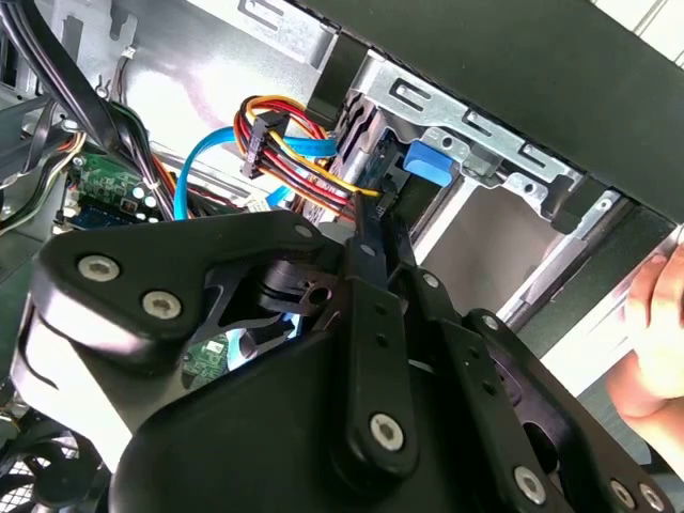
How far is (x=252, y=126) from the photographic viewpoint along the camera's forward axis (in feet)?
0.493

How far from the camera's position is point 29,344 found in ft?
0.243

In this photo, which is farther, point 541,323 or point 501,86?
point 541,323

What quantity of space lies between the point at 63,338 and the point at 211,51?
9.74 inches

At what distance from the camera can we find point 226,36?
0.263 m

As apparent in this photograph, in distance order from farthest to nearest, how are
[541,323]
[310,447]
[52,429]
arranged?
[52,429]
[541,323]
[310,447]

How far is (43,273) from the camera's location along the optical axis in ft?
0.219

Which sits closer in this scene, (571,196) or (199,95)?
(571,196)

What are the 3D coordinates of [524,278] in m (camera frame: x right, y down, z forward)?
(0.075, 0.010, 0.173)

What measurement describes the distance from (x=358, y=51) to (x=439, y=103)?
0.028m

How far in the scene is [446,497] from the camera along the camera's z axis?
67 millimetres

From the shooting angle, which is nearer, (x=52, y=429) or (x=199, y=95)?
(x=199, y=95)

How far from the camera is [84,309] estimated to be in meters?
0.065

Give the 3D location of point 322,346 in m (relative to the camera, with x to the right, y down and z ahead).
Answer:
(-0.004, 0.019, 0.085)

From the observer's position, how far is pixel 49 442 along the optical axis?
1.092 feet

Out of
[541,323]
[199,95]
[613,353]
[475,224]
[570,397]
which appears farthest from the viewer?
[613,353]

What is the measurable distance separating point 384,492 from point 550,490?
0.093 ft

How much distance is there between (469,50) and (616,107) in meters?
0.048

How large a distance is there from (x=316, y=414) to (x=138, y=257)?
43 millimetres

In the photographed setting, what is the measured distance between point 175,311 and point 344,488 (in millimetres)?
39

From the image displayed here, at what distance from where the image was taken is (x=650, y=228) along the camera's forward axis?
14.3cm

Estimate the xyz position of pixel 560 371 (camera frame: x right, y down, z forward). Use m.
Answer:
(0.223, 0.120, 0.427)

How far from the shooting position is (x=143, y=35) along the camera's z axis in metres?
0.262
